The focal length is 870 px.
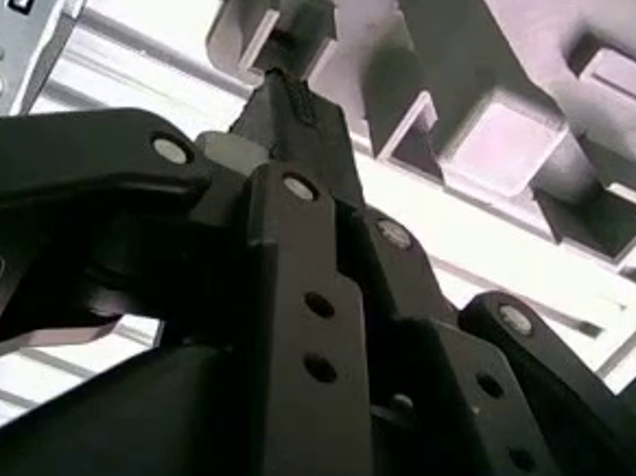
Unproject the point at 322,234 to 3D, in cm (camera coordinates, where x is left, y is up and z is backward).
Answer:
(0.0, 0.1, -11.4)

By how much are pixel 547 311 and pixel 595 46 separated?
0.16 metres

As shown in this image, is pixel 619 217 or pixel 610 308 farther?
pixel 610 308

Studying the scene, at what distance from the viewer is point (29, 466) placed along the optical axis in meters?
0.07

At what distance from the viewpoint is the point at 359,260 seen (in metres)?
0.12

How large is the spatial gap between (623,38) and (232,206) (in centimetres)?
30.4

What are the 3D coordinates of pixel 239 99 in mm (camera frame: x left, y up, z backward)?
(36, 64, -393)

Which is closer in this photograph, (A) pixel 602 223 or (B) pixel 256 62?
(B) pixel 256 62

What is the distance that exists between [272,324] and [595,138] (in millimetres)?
346

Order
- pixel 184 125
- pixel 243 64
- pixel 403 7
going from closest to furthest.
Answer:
pixel 243 64
pixel 403 7
pixel 184 125

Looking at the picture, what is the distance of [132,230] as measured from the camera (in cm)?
10.9

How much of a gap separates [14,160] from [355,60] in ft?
0.96

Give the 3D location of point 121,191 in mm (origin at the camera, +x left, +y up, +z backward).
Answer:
(24, 6, -105)

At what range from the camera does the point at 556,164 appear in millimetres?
414

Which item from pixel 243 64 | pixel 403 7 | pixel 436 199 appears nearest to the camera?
pixel 243 64

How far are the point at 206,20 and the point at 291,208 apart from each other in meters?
0.27

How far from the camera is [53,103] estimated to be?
1.276 ft

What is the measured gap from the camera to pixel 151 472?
7.7 centimetres

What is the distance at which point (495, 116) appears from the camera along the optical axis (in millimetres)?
239

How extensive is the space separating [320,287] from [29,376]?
0.42 m

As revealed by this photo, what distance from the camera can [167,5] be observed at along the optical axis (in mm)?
364

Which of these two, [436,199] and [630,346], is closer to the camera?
[436,199]

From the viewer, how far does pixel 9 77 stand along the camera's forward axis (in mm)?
198
